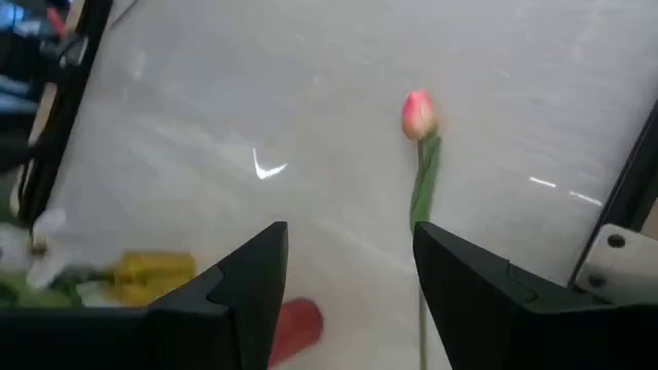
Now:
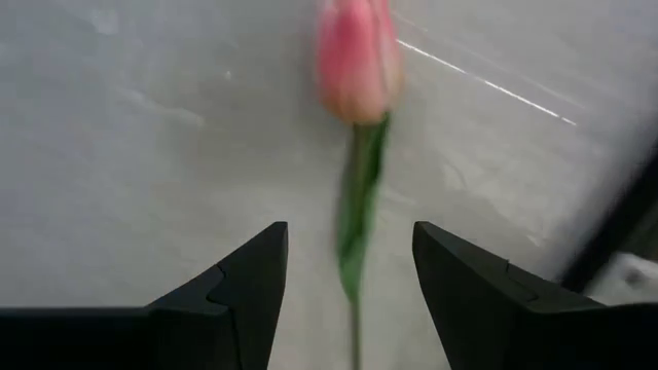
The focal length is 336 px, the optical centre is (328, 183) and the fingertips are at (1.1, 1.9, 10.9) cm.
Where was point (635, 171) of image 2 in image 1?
[619, 169]
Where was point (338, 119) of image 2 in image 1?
[411, 140]
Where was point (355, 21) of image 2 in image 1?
[411, 99]
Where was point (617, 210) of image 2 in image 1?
[611, 196]
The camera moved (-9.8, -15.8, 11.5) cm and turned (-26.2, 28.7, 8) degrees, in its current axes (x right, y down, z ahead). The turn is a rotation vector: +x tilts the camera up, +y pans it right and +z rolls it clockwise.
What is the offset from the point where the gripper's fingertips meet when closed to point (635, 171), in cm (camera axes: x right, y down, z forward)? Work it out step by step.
In image 1: (619, 169)
Lens distortion: small
Without the rotation = (619, 169) rotated by (26.2, -28.7, -8) degrees = (405, -4)
Parallax in x = 405 - 635 = -230 px
Pixels from centre = 405 - 328 = 77 px
Depth = (focal length × move right - pixels from centre × move ahead) / parallax = (336 × (-9.8) - 77 × 11.5) / (-230) = (-3292.8 - 885.5) / (-230) = -4178.3 / (-230) = 18.2 cm
Right of the camera ≈ 16.9 cm
Down from the camera ≈ -0.7 cm
Offset = (right, down, depth) - fingertips = (16.9, -0.7, 18.2) - (1.1, 1.9, 10.9) = (15.8, -2.6, 7.3) cm
Would closing now pinch that exact spot? no
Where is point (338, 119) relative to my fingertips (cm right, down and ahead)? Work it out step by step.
In image 1: (411, 140)
Lens distortion: small
Without the rotation = (411, 140) rotated by (26.2, -28.7, -8) degrees = (214, -45)
Parallax in y = -45 - 119 = -164 px
Pixels from centre = -45 - 183 = -228 px
Depth = (focal length × move down - pixels from centre × move ahead) / parallax = (336 × (-15.8) - (-228) × 11.5) / (-164) = (-5308.8 - (-2622)) / (-164) = -2686.8 / (-164) = 16.4 cm
Right of the camera = (x - centre x) × depth / focal length = (338 - 328) × 16.4 / 336 = 0.5 cm
Down from the camera = (y - centre y) × depth / focal length = (119 - 183) × 16.4 / 336 = -3.1 cm
Offset = (right, down, depth) - fingertips = (0.5, -3.1, 16.4) - (1.1, 1.9, 10.9) = (-0.6, -5.0, 5.5) cm
Would closing now pinch that exact spot? no
